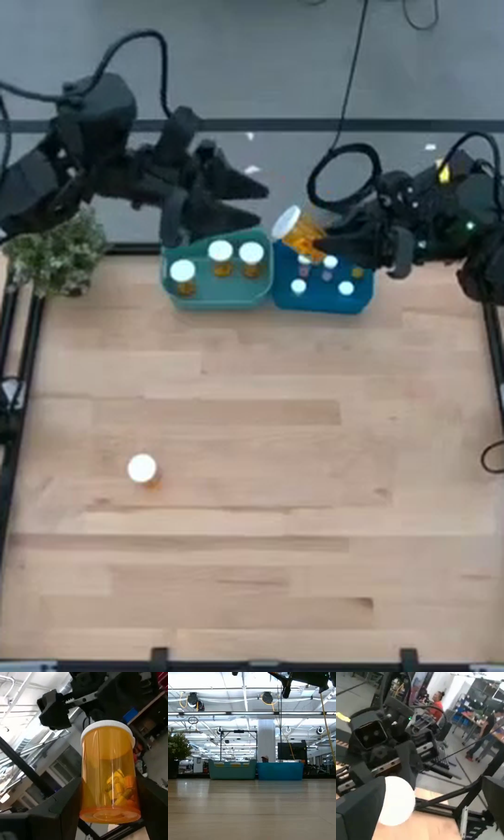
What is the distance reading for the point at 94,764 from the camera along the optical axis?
9.9cm

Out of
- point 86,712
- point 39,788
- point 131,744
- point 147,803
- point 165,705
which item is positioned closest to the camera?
point 147,803

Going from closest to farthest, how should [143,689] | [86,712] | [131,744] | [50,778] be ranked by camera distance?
[131,744], [143,689], [86,712], [50,778]

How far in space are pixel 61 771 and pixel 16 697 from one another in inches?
111.89

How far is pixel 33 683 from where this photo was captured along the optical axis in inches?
133.17

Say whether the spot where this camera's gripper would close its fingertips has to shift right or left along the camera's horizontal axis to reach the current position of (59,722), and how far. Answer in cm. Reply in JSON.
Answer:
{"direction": "left", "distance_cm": 5.3}

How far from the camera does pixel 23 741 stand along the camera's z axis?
14.959 ft

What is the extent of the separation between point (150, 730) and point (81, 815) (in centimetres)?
463.0

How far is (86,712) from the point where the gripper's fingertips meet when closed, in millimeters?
167

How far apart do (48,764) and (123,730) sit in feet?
17.739

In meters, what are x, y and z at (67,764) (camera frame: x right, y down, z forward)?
(-0.560, 0.307, 5.389)

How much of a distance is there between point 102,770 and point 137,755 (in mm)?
4134

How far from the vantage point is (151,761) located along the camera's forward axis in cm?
338.3

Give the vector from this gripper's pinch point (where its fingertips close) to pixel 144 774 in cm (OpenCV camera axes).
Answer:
(114.5, 33.5, 271.1)

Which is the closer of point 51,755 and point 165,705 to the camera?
point 165,705

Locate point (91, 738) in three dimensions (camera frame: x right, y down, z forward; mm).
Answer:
(6, -12, 109)

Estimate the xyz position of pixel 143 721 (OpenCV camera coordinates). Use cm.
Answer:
(174.3, -99.5, 426.7)

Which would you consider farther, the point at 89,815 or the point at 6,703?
the point at 6,703

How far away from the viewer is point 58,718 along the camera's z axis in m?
0.223

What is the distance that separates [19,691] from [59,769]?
9.396 feet

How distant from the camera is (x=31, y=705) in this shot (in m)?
3.950

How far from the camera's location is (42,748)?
537.4 cm

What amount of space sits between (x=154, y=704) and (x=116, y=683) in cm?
447.1

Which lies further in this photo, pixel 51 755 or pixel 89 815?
pixel 51 755

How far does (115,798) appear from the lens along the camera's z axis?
0.278 feet

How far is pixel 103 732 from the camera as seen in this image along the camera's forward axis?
4.17 inches

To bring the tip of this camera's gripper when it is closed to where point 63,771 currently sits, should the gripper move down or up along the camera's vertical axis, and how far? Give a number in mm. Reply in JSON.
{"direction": "down", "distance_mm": 533}
